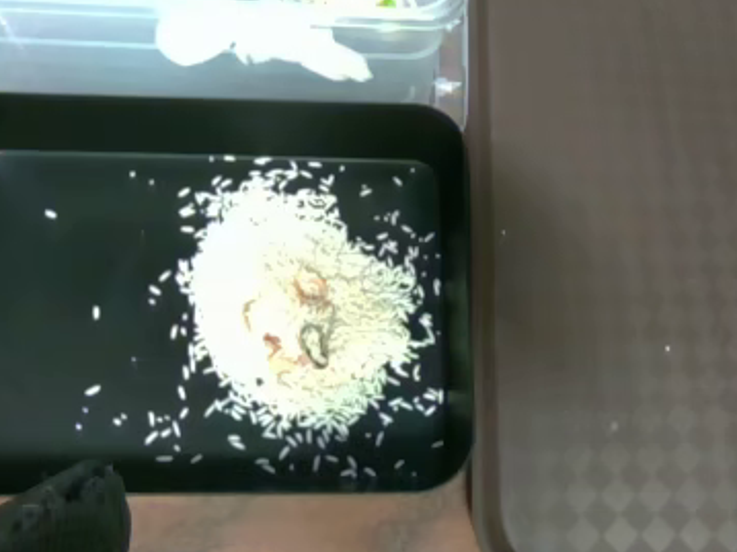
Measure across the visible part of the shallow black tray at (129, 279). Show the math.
Real size ≈ 18.7 cm
Edge pixels: (128, 100), (131, 489)
Size in the image = √((131 - 128)² + (489 - 100)²) = 389 px
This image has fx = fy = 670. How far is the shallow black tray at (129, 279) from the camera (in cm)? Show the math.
Depth = focal length · real size / size in the image = 670 · 18.7 / 389 = 32.2 cm
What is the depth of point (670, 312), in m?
0.349
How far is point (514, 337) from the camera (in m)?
0.338
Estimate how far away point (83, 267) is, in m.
0.334
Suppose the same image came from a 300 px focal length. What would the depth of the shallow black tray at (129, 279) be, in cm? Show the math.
Depth = focal length · real size / size in the image = 300 · 18.7 / 389 = 14.4 cm
